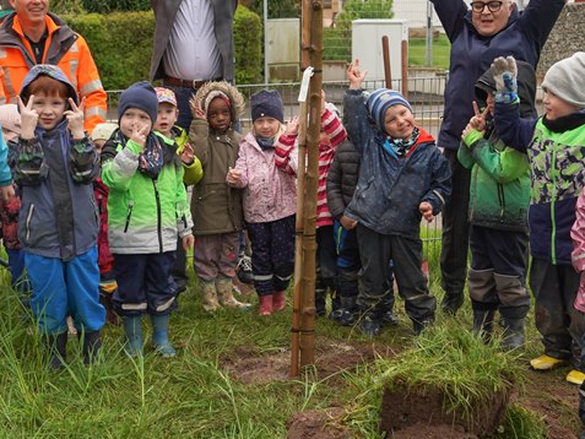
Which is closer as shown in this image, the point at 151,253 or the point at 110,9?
the point at 151,253

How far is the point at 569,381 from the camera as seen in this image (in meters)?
4.74

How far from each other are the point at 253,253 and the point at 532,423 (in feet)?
7.99

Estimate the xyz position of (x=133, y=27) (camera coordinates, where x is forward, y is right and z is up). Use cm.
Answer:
(1771, -325, 391)

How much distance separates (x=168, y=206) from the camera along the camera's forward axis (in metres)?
4.73

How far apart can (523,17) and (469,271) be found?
5.02ft

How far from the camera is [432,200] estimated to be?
5001 millimetres

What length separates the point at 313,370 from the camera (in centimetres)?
435

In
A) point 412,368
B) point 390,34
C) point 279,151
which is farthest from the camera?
point 390,34

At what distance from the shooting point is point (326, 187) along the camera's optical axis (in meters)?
5.41

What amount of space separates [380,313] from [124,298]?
1.62 metres

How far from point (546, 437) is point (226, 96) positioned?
283 cm

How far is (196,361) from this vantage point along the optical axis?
4543 mm

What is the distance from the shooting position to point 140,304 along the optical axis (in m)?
4.67

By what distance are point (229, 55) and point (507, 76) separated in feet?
6.40

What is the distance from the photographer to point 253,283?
5828 millimetres

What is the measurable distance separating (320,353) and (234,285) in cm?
145

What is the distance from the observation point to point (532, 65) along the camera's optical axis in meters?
5.04

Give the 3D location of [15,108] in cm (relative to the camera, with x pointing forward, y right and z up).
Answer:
(488, -157, 63)

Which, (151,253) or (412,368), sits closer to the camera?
(412,368)

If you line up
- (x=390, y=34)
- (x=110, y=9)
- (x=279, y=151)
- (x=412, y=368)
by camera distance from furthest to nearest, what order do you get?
(x=110, y=9) > (x=390, y=34) > (x=279, y=151) > (x=412, y=368)

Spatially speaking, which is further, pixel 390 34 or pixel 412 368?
pixel 390 34

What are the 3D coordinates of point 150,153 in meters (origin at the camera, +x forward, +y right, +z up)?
(4.65, -0.76, 0.35)
